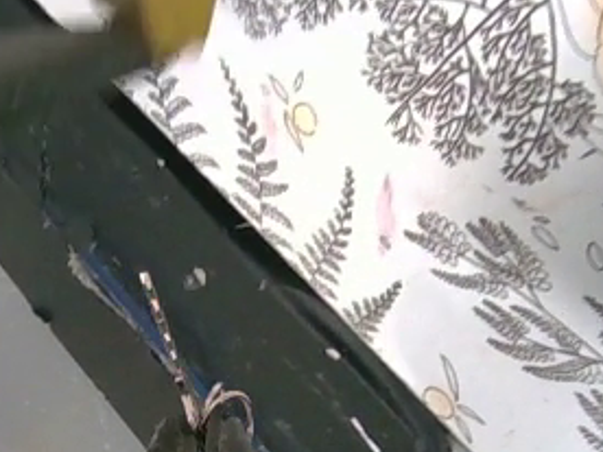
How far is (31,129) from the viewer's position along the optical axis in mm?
292

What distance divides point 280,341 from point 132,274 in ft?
0.22

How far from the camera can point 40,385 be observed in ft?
1.22

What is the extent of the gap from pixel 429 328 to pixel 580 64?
6.9cm

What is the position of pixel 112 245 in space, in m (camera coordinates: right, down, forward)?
(-0.064, 0.007, 0.285)

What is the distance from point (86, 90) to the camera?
0.12m

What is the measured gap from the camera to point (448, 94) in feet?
0.57

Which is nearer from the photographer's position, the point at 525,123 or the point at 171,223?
the point at 525,123

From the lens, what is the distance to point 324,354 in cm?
23.3

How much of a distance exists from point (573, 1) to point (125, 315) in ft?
0.61

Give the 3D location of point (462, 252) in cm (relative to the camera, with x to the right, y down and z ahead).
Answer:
(3.3, 0.6, 18.4)

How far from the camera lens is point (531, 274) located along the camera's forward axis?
17.4 centimetres

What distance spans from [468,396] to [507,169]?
0.183 ft

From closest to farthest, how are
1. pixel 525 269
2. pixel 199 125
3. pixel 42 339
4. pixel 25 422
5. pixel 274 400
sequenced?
pixel 525 269 < pixel 199 125 < pixel 274 400 < pixel 42 339 < pixel 25 422

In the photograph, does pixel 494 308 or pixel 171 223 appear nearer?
pixel 494 308

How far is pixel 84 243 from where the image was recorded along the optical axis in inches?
11.63

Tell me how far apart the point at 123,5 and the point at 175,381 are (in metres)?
0.18

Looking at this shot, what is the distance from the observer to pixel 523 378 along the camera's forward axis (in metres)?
0.18

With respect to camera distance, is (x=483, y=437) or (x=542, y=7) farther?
(x=483, y=437)

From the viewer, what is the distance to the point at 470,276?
184 millimetres

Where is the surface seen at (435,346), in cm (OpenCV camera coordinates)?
(3.0, 2.8, 19.7)

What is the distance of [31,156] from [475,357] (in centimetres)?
17.8

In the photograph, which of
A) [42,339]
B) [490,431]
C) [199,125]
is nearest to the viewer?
[490,431]
